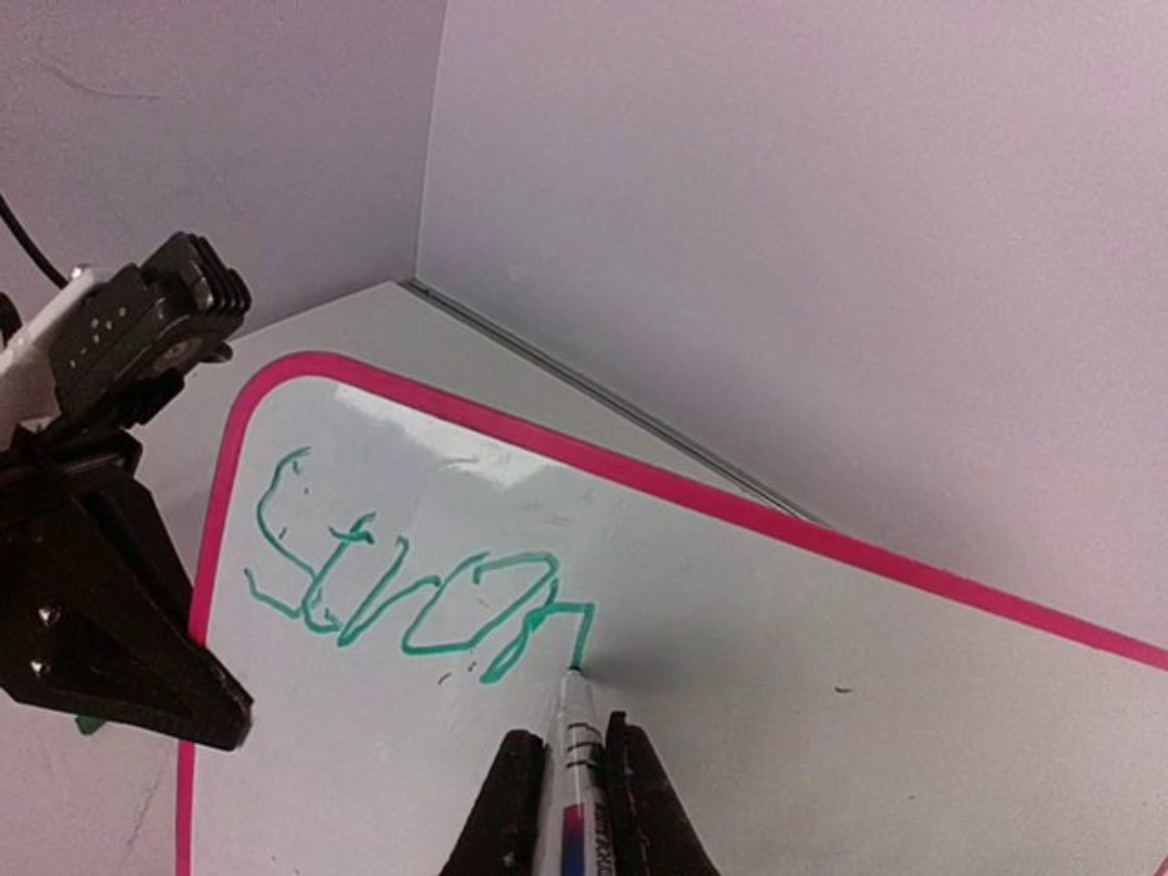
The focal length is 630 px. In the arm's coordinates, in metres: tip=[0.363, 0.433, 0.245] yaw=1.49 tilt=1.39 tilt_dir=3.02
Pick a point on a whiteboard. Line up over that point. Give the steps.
Whiteboard: at (858, 710)
Going straight down, the gripper lands at: (585, 753)
Gap right in the image ≈ 0.079 m
Gap up in the image ≈ 0.025 m
Image right, in the arm's axes = (cos(yaw), sin(yaw)) = (cos(1.49), sin(1.49)) = (0.081, 0.997)
Image up, in the arm's axes = (-sin(yaw), cos(yaw)) = (-0.997, 0.081)
Move = gap right · image right + gap up · image up = 0.079 · (0.081, 0.997) + 0.025 · (-0.997, 0.081) = (-0.019, 0.081) m
Target = tip + move = (0.363, 0.433) + (-0.019, 0.081) = (0.344, 0.514) m
Distance to move = √((-0.019)² + 0.081²) = 0.083 m
Lined up already (within 0.02 m)? 0.083 ≥ 0.02, so no
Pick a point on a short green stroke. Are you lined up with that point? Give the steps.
Short green stroke: at (537, 603)
Going straight down, the gripper lands at: (585, 753)
Gap right in the image ≈ -0.005 m
Gap up in the image ≈ 0.050 m
Image right, in the arm's axes = (cos(yaw), sin(yaw)) = (cos(1.49), sin(1.49)) = (0.081, 0.997)
Image up, in the arm's axes = (-sin(yaw), cos(yaw)) = (-0.997, 0.081)
Move = gap right · image right + gap up · image up = -0.005 · (0.081, 0.997) + 0.050 · (-0.997, 0.081) = (-0.050, -0.001) m
Target = tip + move = (0.363, 0.433) + (-0.050, -0.001) = (0.313, 0.432) m
Distance to move = √((-0.050)² + (-0.001)²) = 0.050 m
Lined up (within 0.02 m)? 0.050 ≥ 0.02, so no
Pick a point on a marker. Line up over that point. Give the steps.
Marker: at (577, 816)
Going straight down, the gripper lands at: (585, 753)
Gap right in the image ≈ -0.006 m
Gap up in the image ≈ -0.019 m
Image right, in the arm's axes = (cos(yaw), sin(yaw)) = (cos(1.49), sin(1.49)) = (0.081, 0.997)
Image up, in the arm's axes = (-sin(yaw), cos(yaw)) = (-0.997, 0.081)
Move = gap right · image right + gap up · image up = -0.006 · (0.081, 0.997) + (-0.019) · (-0.997, 0.081) = (0.018, -0.008) m
Target = tip + move = (0.363, 0.433) + (0.018, -0.008) = (0.381, 0.425) m
Distance to move = √(0.018² + (-0.008)²) = 0.01970 m
Lined up already (within 0.02 m)? 0.01970 < 0.02, so yes
